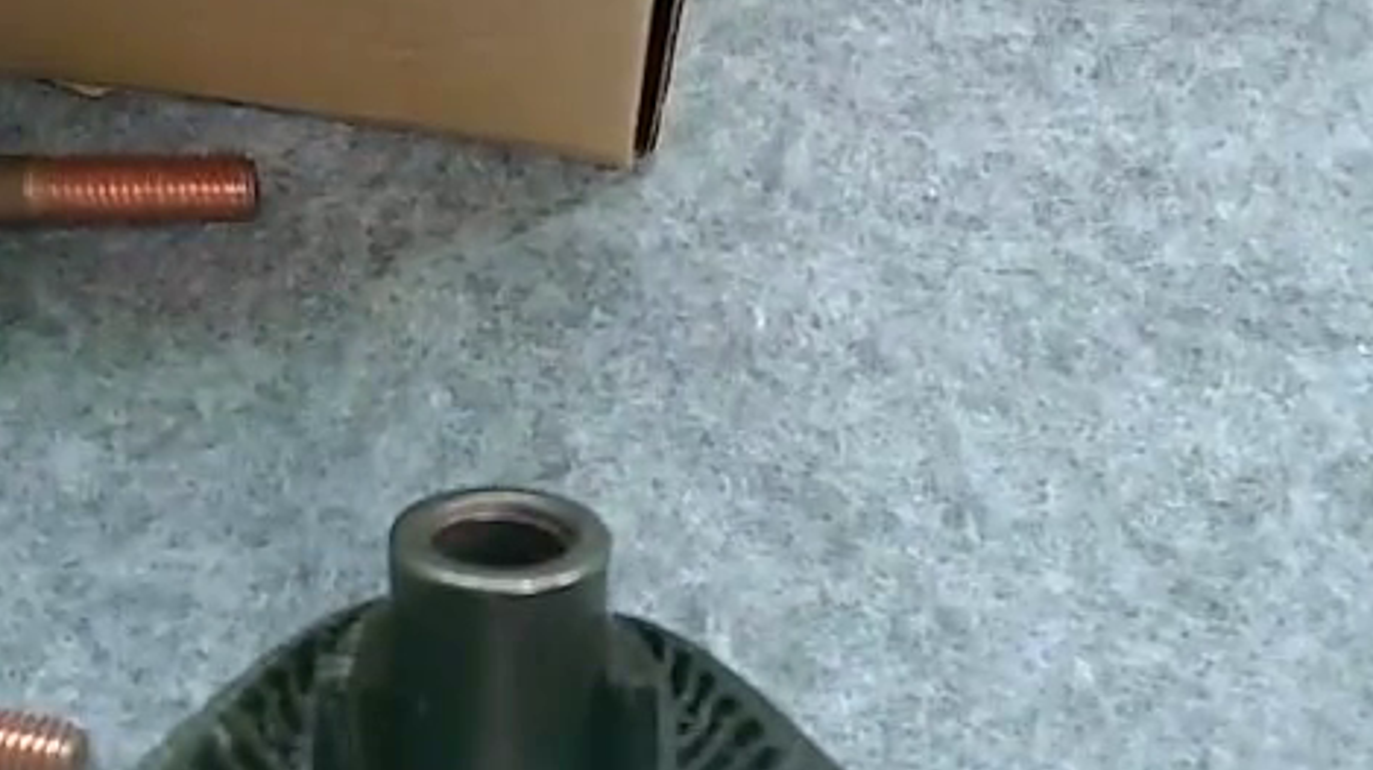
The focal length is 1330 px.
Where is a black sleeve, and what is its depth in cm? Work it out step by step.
Location: (490, 715)
Endpoints: (357, 702), (605, 713)
Apparent size = √((605 − 357)² + (713 − 702)²) = 248 px
Physical size ≈ 2.1 cm
Depth = focal length × physical size / apparent size = 1330 × 2.1 / 248 = 11.3 cm
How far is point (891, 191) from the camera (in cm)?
19.1
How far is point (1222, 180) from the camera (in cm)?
19.4
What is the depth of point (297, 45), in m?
0.171
